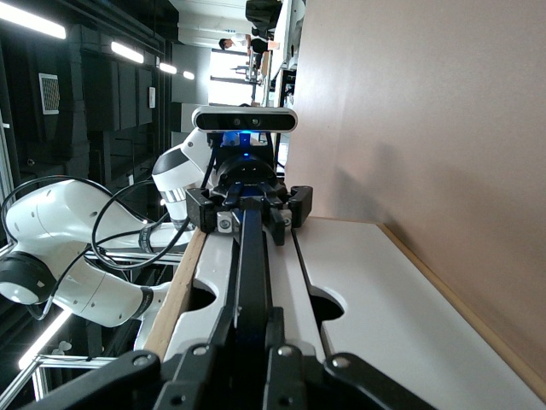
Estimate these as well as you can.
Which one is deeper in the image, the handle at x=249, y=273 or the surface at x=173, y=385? the handle at x=249, y=273
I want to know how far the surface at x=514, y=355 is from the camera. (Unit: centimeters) about 18.6 cm
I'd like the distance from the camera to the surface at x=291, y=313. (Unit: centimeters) about 19.7 cm
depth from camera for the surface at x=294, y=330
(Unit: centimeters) about 18.1 cm
